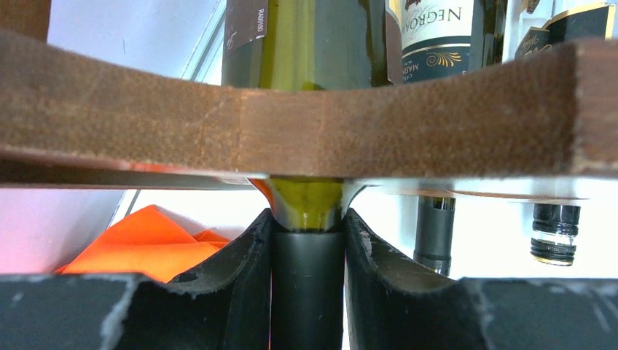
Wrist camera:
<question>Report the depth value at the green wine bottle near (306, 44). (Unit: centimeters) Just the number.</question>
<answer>9.6</answer>
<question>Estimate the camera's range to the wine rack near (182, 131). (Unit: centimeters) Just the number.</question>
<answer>5.4</answer>
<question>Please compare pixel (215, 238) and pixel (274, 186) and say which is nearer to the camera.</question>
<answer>pixel (274, 186)</answer>
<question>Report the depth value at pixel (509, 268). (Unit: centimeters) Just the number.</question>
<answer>28.2</answer>
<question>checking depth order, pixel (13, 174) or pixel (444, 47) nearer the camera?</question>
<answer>pixel (13, 174)</answer>
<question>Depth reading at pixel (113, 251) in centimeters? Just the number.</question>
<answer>26.1</answer>
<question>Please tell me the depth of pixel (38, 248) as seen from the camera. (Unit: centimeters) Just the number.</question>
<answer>26.6</answer>
